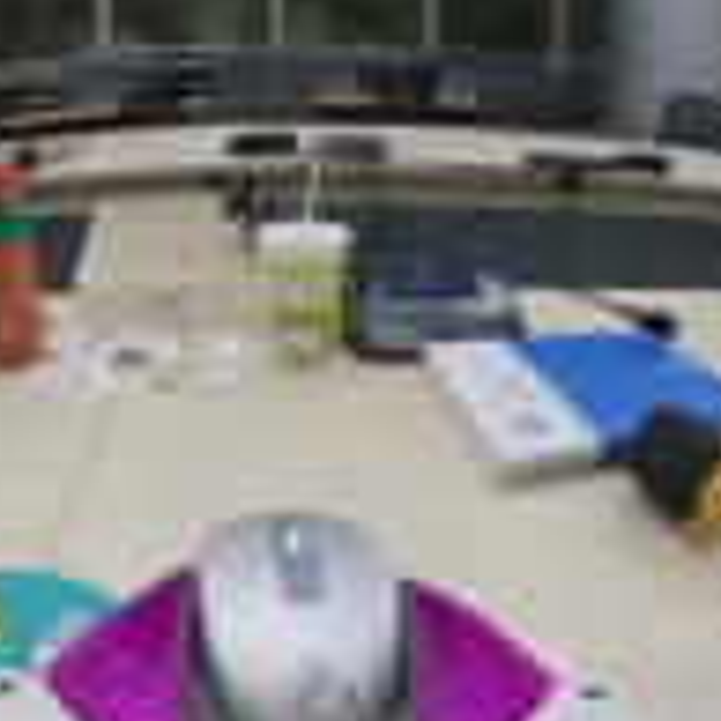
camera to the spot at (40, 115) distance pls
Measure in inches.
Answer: roughly 123.9 in
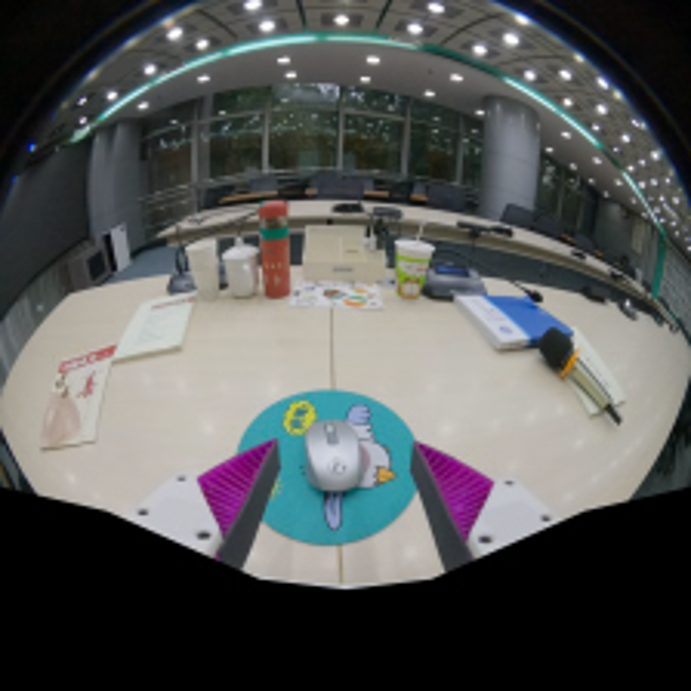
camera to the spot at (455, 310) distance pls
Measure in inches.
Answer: roughly 24.3 in
